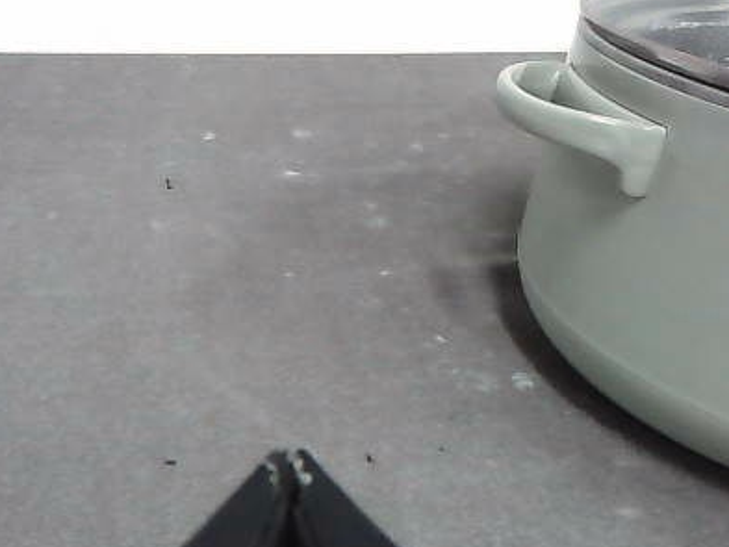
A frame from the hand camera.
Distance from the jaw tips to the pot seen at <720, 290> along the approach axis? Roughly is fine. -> The along-axis distance from the fingertips to the pot seen at <720, 290> works out to 138 mm.
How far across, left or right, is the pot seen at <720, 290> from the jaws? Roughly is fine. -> The sideways correction needed to align the end effector with the pot seen at <720, 290> is 137 mm to the right.
